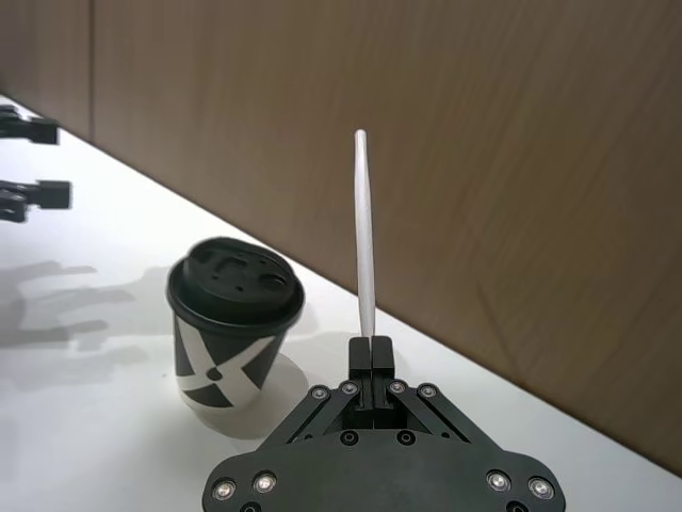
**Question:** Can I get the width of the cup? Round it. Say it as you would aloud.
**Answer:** Eight centimetres

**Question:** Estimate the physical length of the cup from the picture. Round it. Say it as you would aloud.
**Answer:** Eleven centimetres

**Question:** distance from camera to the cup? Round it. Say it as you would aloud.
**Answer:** Twenty-four centimetres

